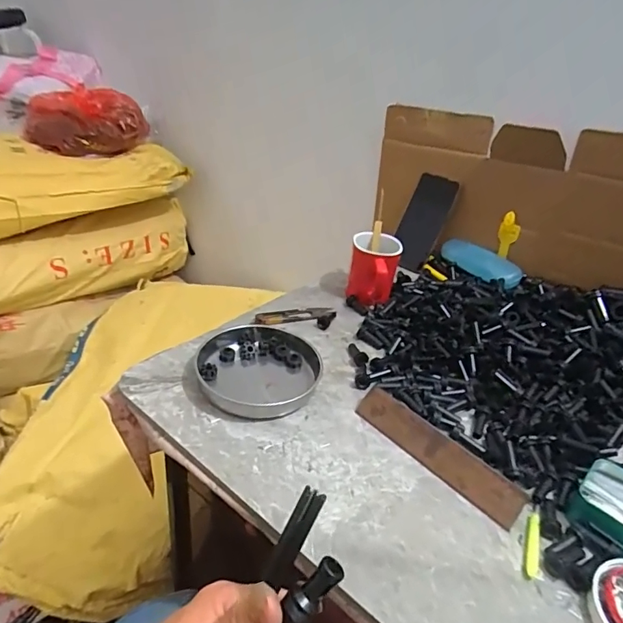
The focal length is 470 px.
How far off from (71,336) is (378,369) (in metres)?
0.88

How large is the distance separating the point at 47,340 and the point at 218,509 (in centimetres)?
71.1

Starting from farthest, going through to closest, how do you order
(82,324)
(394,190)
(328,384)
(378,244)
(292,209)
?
(292,209)
(82,324)
(394,190)
(378,244)
(328,384)

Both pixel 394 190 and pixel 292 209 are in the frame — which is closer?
pixel 394 190

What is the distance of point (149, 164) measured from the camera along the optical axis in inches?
47.35

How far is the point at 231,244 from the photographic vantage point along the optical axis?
1436 millimetres

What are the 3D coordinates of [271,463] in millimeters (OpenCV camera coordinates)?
(-39, 147, 454)

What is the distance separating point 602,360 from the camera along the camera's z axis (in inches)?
23.11

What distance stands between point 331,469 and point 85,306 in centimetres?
96.8

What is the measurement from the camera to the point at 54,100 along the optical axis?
3.974ft

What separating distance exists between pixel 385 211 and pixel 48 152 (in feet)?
2.76

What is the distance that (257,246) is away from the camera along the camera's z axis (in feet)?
4.60

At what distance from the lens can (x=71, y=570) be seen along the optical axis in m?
0.82

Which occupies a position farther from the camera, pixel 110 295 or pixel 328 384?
pixel 110 295

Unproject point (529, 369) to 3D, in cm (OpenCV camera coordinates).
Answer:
(27.5, 7.3, 59.1)

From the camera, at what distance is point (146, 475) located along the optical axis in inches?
24.99

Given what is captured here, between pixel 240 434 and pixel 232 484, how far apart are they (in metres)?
0.06

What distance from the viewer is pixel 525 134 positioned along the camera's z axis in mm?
739

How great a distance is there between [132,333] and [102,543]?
46.5 cm

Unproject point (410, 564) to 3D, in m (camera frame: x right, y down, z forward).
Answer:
(0.081, 0.206, 0.382)

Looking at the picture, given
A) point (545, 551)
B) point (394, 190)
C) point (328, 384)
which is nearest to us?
point (545, 551)

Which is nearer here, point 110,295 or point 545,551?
point 545,551

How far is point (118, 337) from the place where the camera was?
3.622 feet
